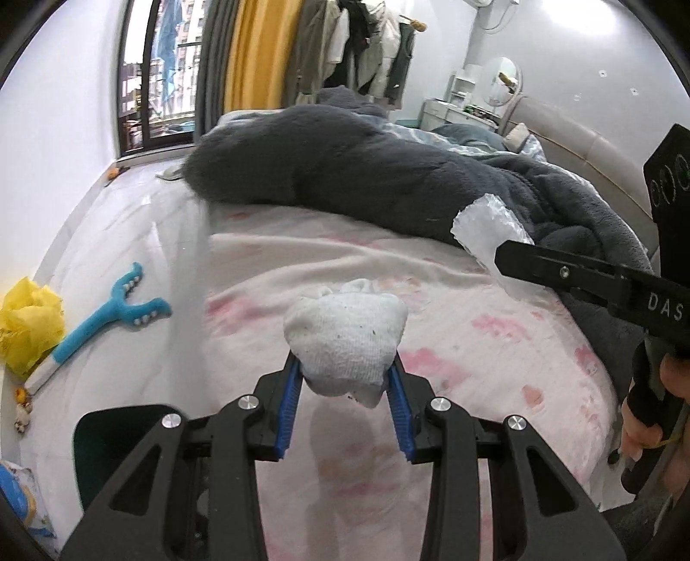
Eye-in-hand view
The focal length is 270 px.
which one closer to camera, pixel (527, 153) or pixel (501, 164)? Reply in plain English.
Between pixel (501, 164) and pixel (527, 153), the nearer to the camera turns out to be pixel (501, 164).
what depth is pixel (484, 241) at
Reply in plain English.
The distance between the camera and pixel (484, 241) comes out to 12.3 cm.
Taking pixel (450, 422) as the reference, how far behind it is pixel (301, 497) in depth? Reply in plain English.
The range offset of pixel (301, 497) beyond pixel (450, 422) is 5.2 cm.
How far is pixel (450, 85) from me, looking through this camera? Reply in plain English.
The camera depth at pixel (450, 85) is 186.4 cm.
